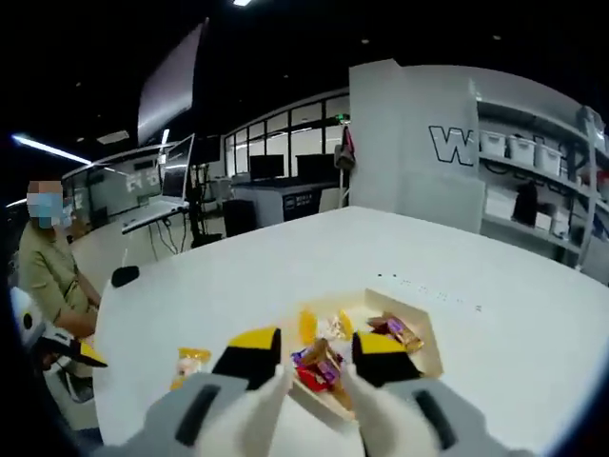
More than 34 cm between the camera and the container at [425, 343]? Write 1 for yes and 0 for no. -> 0
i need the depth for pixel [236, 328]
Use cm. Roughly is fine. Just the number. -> 27
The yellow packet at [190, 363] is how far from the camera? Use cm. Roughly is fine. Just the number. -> 18
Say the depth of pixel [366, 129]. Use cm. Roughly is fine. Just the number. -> 221
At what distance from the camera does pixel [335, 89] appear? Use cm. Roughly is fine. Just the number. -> 261
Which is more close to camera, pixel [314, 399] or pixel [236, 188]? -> pixel [314, 399]
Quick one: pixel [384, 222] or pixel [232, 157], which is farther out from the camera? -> pixel [232, 157]
